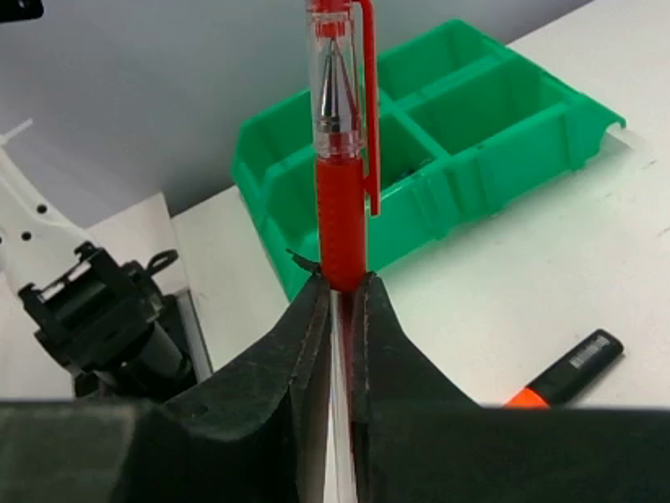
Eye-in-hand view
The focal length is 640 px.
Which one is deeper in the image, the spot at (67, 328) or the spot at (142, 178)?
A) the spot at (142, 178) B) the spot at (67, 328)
A
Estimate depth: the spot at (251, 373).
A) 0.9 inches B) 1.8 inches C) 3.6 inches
C
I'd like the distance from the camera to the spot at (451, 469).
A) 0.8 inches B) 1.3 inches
B
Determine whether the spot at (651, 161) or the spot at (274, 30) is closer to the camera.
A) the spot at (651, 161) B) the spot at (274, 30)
A
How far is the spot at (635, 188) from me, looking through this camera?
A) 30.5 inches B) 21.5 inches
B
